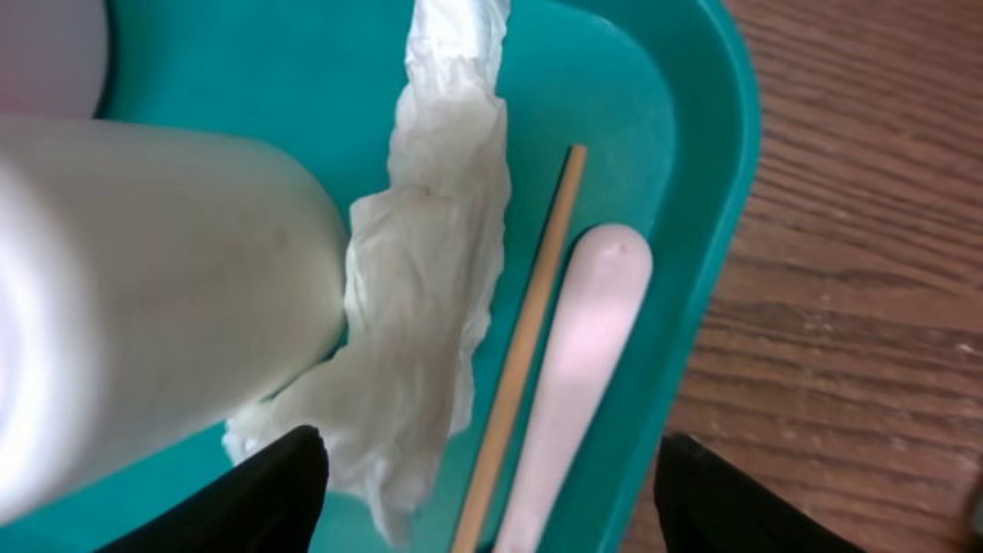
In the gripper frame, what's the up/down move from the current aim to the wooden stick in m? Up: 0.023 m.
How far is the wooden stick beyond where the jaws currently end, along the gripper axis in m? About 0.054 m.
Vertically, in the gripper's view, how far is the teal tray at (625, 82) from the jaws' center line in m? Up: 0.061 m.
How far ahead of your fingertips is the teal tray, counting only the way the gripper faces in m? About 0.070 m.
How far does the wooden stick sit to either side of the jaws in m? Right: 0.017 m.
